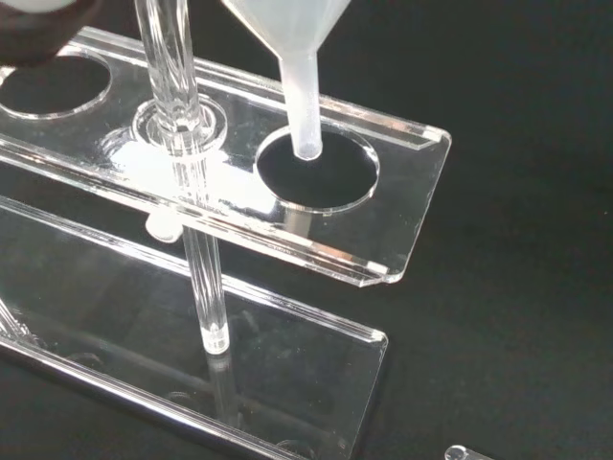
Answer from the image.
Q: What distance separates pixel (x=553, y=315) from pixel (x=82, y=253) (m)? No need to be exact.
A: About 0.32m, straight-line.
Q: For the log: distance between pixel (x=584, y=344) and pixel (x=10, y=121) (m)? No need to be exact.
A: I'd say 0.35m.
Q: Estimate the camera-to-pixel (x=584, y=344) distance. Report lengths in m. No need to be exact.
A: About 0.38m.
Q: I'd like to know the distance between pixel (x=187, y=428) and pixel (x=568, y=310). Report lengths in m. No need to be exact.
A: The distance is about 0.26m.
